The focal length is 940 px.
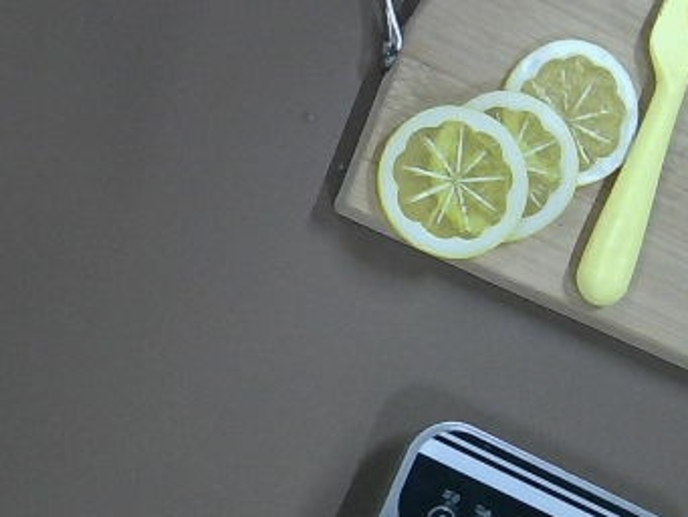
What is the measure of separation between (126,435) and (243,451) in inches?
1.83

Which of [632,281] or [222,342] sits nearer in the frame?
[222,342]

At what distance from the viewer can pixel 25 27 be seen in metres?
0.358

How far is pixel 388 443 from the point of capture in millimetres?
380

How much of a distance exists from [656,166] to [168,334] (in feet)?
0.675

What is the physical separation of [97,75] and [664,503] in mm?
295

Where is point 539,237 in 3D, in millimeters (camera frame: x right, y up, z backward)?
(77, 8, -387)

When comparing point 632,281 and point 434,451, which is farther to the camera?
point 632,281

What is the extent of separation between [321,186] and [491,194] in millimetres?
66

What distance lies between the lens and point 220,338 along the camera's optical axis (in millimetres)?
366

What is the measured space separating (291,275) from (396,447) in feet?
0.268

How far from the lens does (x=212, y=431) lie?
36.1 cm

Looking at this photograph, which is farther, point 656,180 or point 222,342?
point 656,180

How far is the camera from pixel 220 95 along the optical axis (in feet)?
1.234

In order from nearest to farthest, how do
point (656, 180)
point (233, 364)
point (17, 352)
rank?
1. point (17, 352)
2. point (233, 364)
3. point (656, 180)

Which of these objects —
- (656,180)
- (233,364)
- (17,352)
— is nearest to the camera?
(17,352)

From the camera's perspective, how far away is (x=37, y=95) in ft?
1.169

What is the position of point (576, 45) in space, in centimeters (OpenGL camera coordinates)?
(9.1, 8.4, -39.5)

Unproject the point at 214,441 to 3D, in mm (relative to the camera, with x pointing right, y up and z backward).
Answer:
(-50, -71, -361)

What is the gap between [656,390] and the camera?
1.362 feet

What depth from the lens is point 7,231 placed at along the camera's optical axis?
0.348m

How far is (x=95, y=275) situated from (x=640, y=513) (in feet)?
0.775

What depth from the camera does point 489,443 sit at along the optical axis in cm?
36.9
